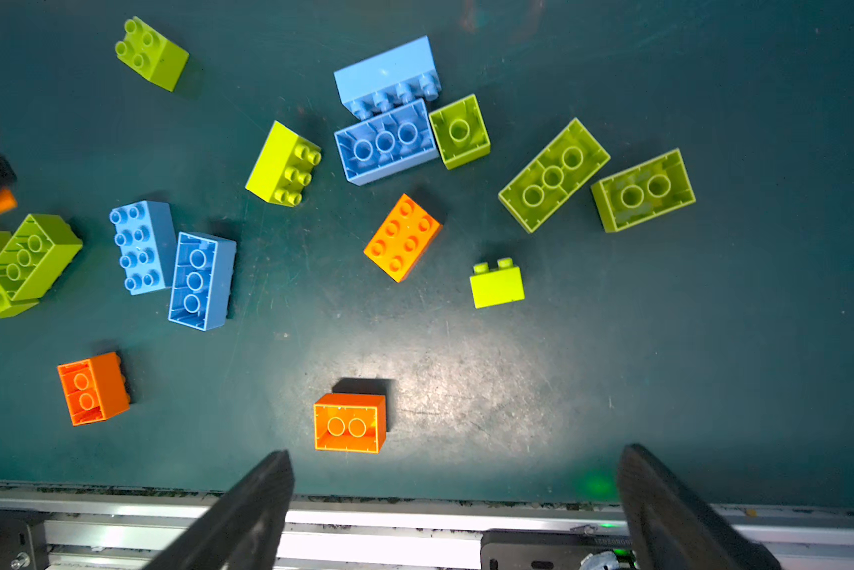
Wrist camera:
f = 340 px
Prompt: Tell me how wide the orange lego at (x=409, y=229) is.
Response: 1.3 inches

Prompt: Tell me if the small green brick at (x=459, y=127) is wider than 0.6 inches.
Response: Yes

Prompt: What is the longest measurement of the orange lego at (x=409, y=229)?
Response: 1.8 inches

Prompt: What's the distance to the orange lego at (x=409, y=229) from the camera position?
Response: 9.0 inches

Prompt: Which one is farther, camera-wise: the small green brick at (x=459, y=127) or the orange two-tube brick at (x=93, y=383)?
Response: The orange two-tube brick

